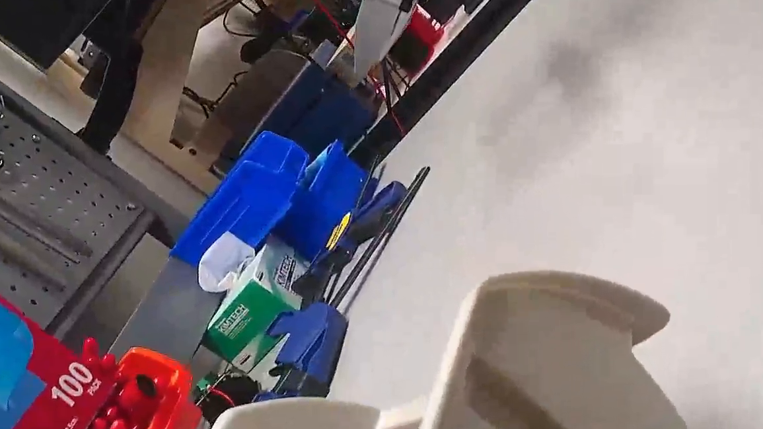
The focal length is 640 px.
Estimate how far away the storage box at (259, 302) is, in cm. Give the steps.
Physical span: about 15.5 cm
Edges: (222, 356), (295, 253)
Span in the image = sqrt((295 - 222)^2 + (356 - 253)^2) = 126 px
Distance from the camera = focal length * physical span / span in the image = 640 * 15.5 / 126 = 78.7 cm
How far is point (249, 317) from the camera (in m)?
0.75
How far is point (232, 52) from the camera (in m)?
1.79
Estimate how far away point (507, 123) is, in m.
0.57
